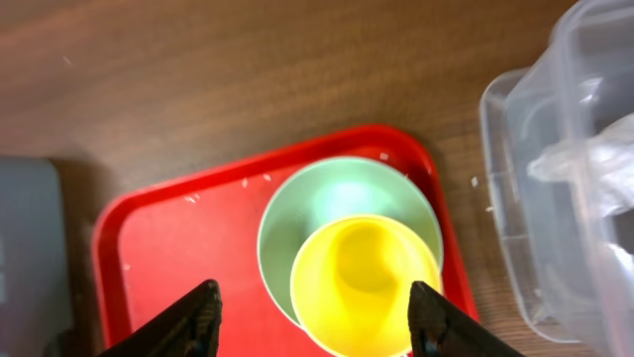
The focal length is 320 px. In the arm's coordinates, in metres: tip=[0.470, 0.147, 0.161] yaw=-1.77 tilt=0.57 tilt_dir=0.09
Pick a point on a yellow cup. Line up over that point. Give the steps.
Yellow cup: at (364, 257)
Spot straight below the gripper: (350, 246)
Error right in the picture ≈ 0.010 m
Error up in the picture ≈ -0.008 m
Picture right, in the arm's axes = (cos(yaw), sin(yaw)) = (cos(-1.77), sin(-1.77)) = (-0.198, -0.980)
Picture up, in the arm's axes = (-sin(yaw), cos(yaw)) = (0.980, -0.198)
Move = error right × picture right + error up × picture up = 0.010 × (-0.198, -0.980) + (-0.008) × (0.980, -0.198) = (-0.010, -0.008) m
Goal = tip + move = (0.470, 0.147) + (-0.010, -0.008) = (0.460, 0.139) m
Distance to move = √((-0.010)² + (-0.008)²) = 0.013 m
Lined up before moving (within 0.02 m)? 0.013 < 0.02, so yes
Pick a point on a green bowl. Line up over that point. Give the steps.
Green bowl: at (344, 186)
Spot straight below the gripper: (350, 246)
Error right in the picture ≈ -0.004 m
Error up in the picture ≈ 0.044 m
Picture right, in the arm's axes = (cos(yaw), sin(yaw)) = (cos(-1.77), sin(-1.77)) = (-0.198, -0.980)
Picture up, in the arm's axes = (-sin(yaw), cos(yaw)) = (0.980, -0.198)
Move = error right × picture right + error up × picture up = -0.004 × (-0.198, -0.980) + 0.044 × (0.980, -0.198) = (0.044, -0.005) m
Goal = tip + move = (0.470, 0.147) + (0.044, -0.005) = (0.514, 0.142) m
Distance to move = √(0.044² + (-0.005)²) = 0.044 m
Lined up before moving (within 0.02 m)? 0.044 ≥ 0.02, so no
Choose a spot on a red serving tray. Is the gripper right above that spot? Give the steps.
Red serving tray: at (174, 239)
Spot straight below the gripper: (350, 246)
Error right in the picture ≈ -0.156 m
Error up in the picture ≈ 0.001 m
Picture right, in the arm's axes = (cos(yaw), sin(yaw)) = (cos(-1.77), sin(-1.77)) = (-0.198, -0.980)
Picture up, in the arm's axes = (-sin(yaw), cos(yaw)) = (0.980, -0.198)
Move = error right × picture right + error up × picture up = -0.156 × (-0.198, -0.980) + 0.001 × (0.980, -0.198) = (0.032, 0.153) m
Goal = tip + move = (0.470, 0.147) + (0.032, 0.153) = (0.502, 0.300) m
Distance to move = √(0.032² + 0.153²) = 0.156 m
Lined up (within 0.02 m)? 0.156 ≥ 0.02, so no
